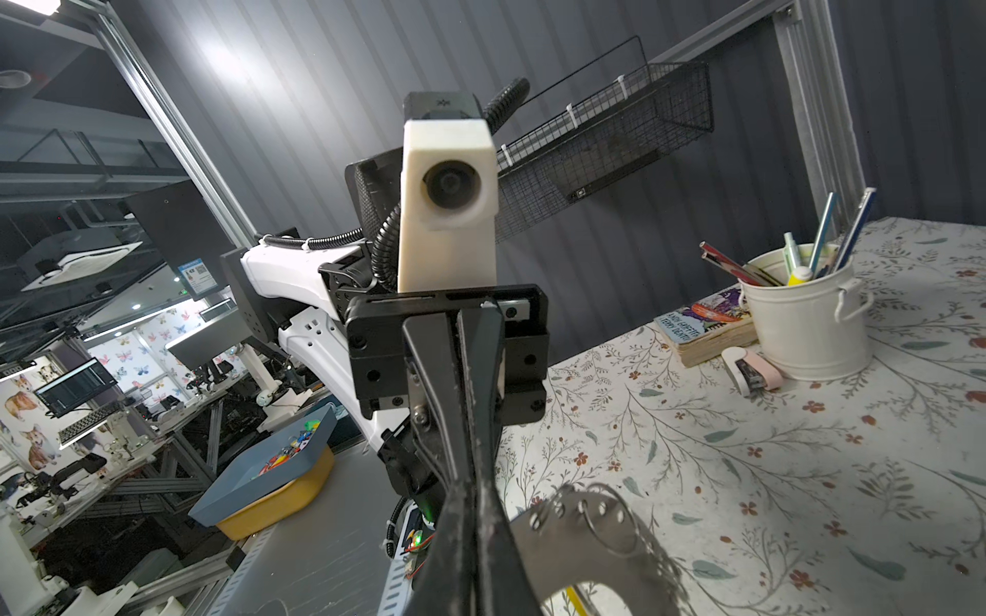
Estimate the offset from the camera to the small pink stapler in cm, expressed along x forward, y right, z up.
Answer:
40.6, 32.6, -7.9
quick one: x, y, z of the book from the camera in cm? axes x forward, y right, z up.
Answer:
50.4, 34.0, -3.6
